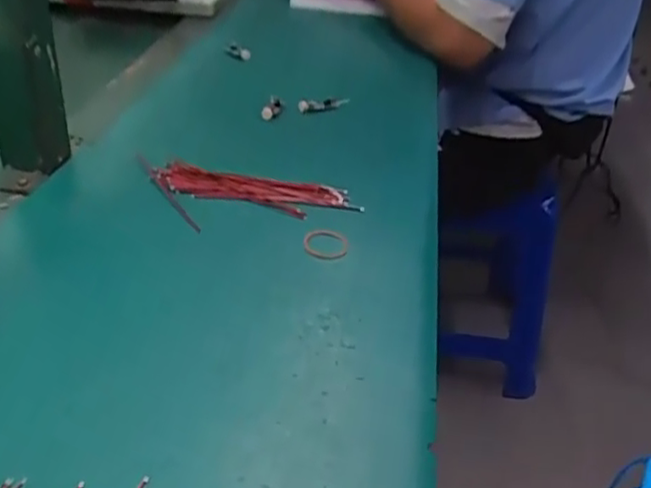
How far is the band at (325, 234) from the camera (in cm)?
48.2
